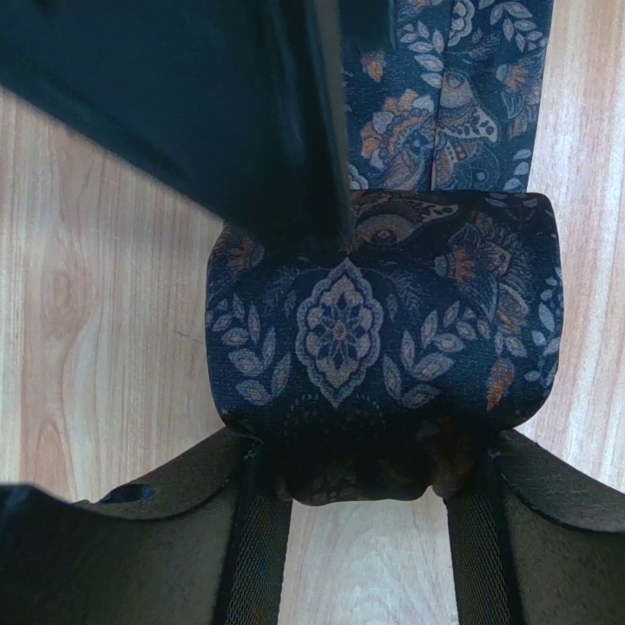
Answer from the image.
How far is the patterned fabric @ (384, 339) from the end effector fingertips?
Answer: 5.5 centimeters
